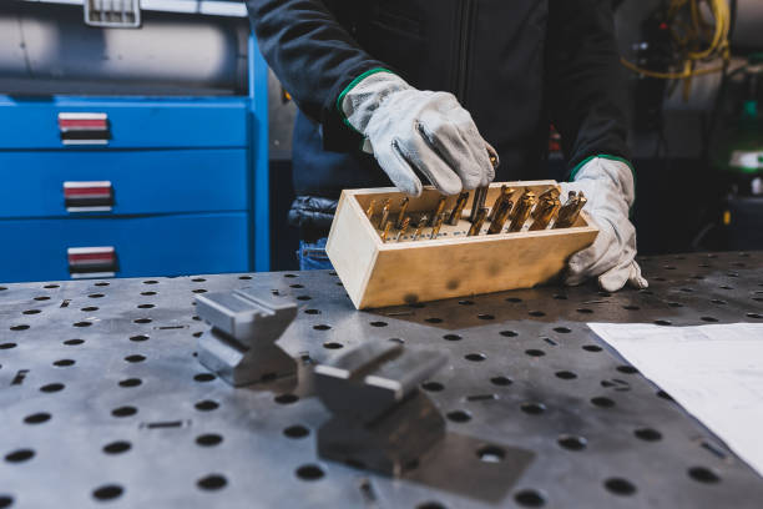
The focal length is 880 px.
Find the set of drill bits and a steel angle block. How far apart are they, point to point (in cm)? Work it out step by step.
Set of drill bits: pixel (495, 216), depth ~ 88.5 cm
Steel angle block: pixel (244, 336), depth ~ 64.0 cm
Difference in the image plane ~ 23.6 cm
Depth difference = 88.5 - 64.0 = 24.5 cm
Total distance = sqrt(difference in the image plane**2 + depth difference**2) = sqrt(23.6**2 + 24.5**2) = 34.0 cm
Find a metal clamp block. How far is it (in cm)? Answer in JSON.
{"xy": [379, 407], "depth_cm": 55.0}
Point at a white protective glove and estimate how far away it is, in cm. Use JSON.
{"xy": [418, 135], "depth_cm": 83.0}
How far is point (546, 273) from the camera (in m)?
0.898
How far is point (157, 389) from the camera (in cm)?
64.2
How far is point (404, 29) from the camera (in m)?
1.080
